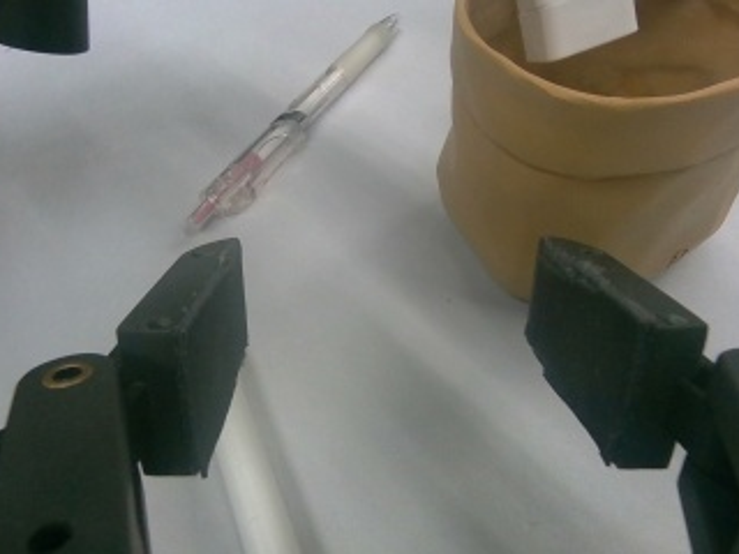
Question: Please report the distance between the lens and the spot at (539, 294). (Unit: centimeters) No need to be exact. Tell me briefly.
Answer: Roughly 10 centimeters from the viewpoint.

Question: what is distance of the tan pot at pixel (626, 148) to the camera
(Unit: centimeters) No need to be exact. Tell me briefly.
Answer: 10 centimeters, roughly.

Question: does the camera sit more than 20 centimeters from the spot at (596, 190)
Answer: No

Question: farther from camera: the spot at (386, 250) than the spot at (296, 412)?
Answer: Yes

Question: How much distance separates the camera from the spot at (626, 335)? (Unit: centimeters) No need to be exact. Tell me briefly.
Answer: Somewhere near 8 centimeters.

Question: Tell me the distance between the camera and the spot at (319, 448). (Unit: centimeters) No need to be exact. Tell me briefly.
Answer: Around 14 centimeters.

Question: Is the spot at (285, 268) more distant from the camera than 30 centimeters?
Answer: No

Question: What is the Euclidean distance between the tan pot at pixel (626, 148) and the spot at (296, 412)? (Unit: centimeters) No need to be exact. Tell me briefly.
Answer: The distance is about 10 centimeters.

